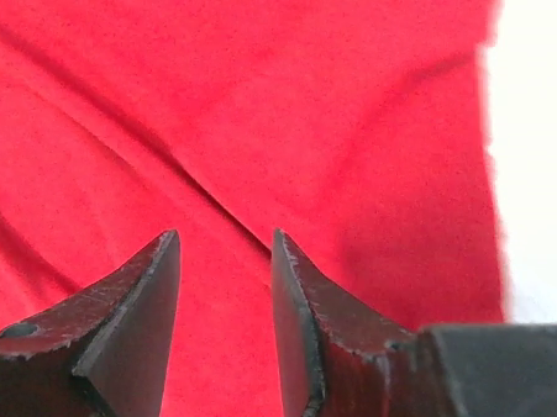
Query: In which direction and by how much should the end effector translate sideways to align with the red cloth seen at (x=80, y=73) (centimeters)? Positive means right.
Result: -7.1
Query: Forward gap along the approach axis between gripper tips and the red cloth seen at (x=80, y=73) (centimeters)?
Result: 10.4
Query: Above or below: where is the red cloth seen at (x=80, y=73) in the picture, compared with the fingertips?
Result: above
